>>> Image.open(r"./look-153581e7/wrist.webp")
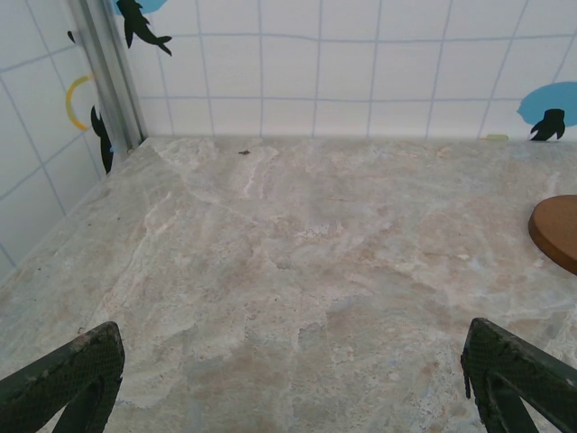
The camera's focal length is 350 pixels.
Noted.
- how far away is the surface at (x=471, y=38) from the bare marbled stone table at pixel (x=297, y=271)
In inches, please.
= 13.9
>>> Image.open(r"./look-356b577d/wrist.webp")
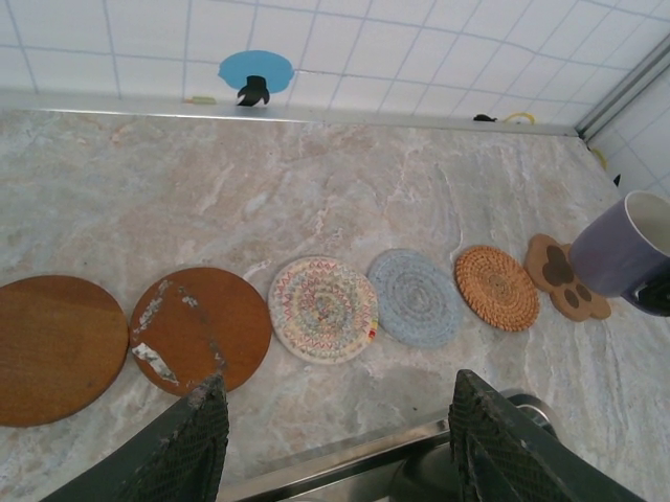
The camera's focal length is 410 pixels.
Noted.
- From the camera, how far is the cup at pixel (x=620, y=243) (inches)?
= 15.5
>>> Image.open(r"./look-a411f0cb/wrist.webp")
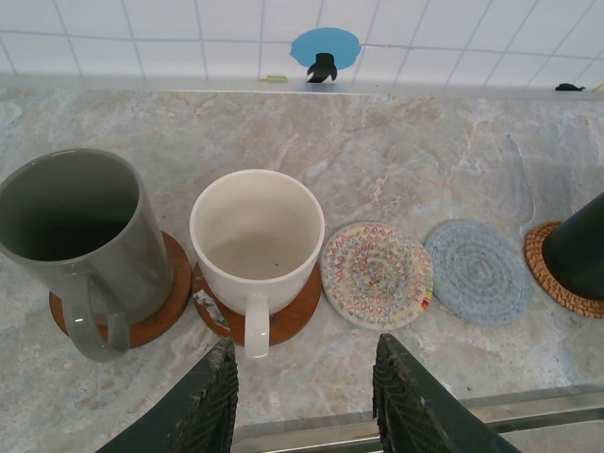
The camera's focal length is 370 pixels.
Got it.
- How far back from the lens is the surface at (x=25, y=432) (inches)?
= 9.9
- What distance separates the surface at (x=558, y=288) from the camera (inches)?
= 13.8
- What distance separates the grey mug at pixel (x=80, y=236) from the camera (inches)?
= 10.8
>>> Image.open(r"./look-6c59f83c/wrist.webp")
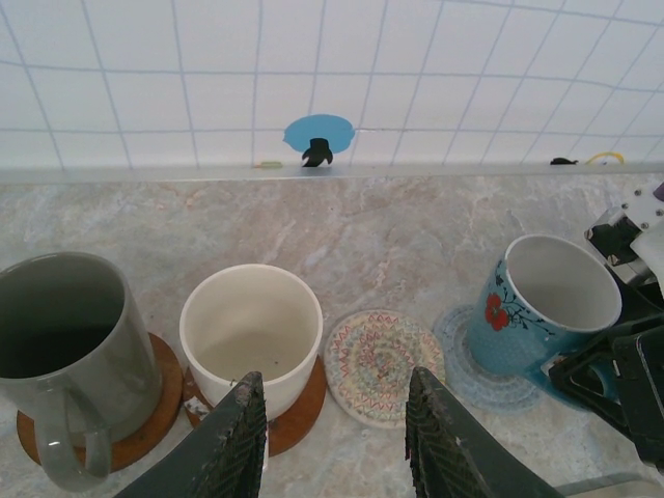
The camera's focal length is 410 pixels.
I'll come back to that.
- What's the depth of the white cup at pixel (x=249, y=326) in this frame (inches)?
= 11.7
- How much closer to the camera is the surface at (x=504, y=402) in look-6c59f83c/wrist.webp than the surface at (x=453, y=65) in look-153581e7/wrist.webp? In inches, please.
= 3.6
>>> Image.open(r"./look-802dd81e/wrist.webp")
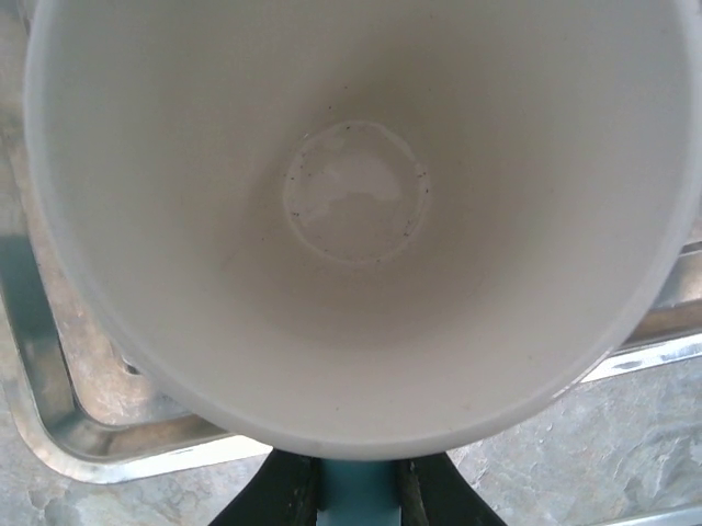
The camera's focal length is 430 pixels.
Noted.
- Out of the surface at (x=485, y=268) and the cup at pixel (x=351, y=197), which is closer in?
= surface at (x=485, y=268)
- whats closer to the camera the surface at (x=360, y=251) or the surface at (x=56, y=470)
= surface at (x=360, y=251)
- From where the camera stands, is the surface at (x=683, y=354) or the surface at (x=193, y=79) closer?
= surface at (x=193, y=79)
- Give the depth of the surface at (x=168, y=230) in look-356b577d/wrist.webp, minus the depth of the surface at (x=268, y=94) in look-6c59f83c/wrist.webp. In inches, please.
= -3.4
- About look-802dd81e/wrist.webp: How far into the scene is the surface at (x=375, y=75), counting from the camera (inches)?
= 4.6
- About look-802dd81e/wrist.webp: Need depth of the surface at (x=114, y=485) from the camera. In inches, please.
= 7.4
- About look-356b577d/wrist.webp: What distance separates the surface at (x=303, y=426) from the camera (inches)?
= 12.7
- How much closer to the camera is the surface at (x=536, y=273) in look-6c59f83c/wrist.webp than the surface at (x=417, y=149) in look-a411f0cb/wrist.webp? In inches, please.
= 4.5
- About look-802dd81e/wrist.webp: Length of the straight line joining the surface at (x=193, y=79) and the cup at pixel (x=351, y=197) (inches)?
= 2.7
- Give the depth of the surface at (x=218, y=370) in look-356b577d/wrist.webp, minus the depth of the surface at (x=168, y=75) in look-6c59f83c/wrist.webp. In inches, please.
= -4.3
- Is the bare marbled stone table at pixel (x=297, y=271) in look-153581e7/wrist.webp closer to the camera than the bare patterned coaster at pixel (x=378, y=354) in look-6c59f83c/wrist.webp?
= yep
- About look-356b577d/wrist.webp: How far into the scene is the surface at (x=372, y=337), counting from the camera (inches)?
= 14.6
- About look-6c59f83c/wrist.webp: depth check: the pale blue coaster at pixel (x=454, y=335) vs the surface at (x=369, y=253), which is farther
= surface at (x=369, y=253)
